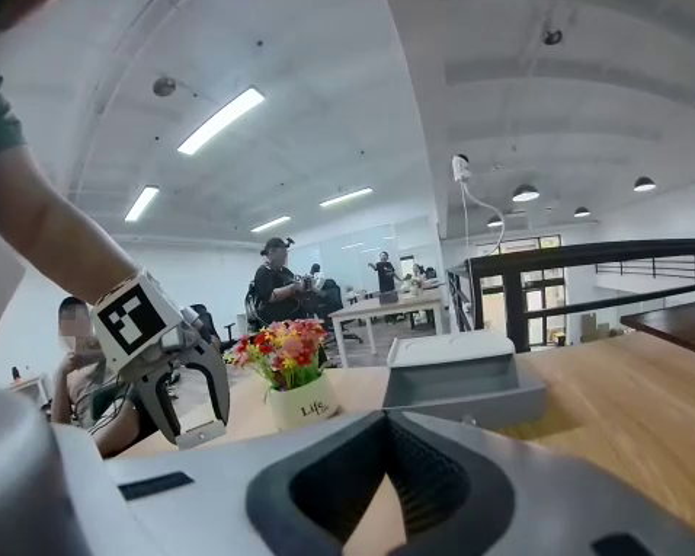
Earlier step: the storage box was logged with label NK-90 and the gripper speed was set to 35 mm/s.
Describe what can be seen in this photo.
A gripper camera looks across a wooden table holding a potted bunch of colourful flowers and a grey box with a white top. On the left, an arm reaches in with another gripper that has a black-and-white marker on it. Several people and a white table are in the bright room behind, with long ceiling lights above and a dark railing on the right.
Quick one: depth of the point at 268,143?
3.72 metres
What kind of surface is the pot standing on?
A light wooden table
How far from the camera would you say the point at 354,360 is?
2.87 metres
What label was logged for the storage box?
The storage box was logged with label NK-90.
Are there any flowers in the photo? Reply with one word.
Yes
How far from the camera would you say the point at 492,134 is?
3.32 metres
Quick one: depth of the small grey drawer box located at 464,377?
0.35 metres
